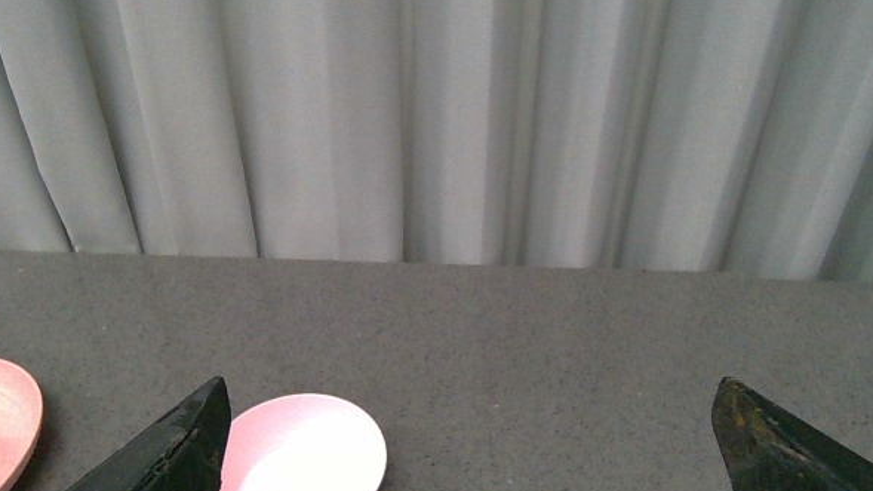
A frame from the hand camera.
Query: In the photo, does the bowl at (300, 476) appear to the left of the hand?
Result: yes
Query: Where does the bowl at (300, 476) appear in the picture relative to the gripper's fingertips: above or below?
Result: Below.
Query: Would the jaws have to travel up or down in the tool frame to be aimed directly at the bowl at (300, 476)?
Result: Down.
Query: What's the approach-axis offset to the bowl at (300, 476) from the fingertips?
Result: Approximately 0.225 m.
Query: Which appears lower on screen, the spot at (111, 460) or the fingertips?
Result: The spot at (111, 460).
